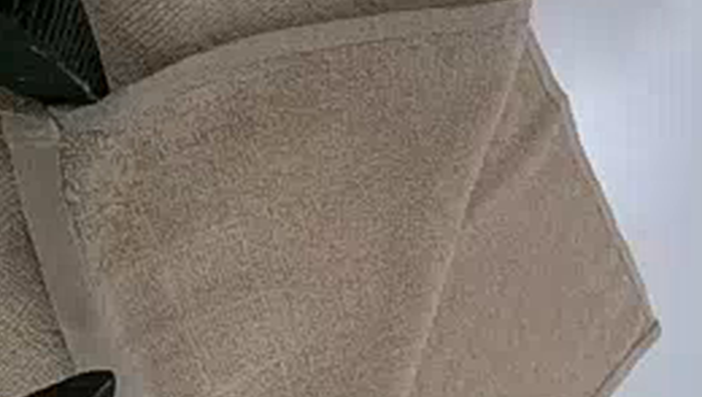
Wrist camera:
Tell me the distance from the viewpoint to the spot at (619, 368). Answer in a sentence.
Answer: From where the picture was taken, the spot at (619, 368) is about 38 cm away.
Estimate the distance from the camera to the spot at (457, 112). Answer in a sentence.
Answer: The distance between the lens and the spot at (457, 112) is 27 cm.
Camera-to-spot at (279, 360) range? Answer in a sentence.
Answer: The spot at (279, 360) has a depth from the camera of 25 cm.
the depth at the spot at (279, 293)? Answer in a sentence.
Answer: The distance between the lens and the spot at (279, 293) is 25 cm.
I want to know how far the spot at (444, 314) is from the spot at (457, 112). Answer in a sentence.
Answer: The real-world distance between the spot at (444, 314) and the spot at (457, 112) is approximately 10 cm.
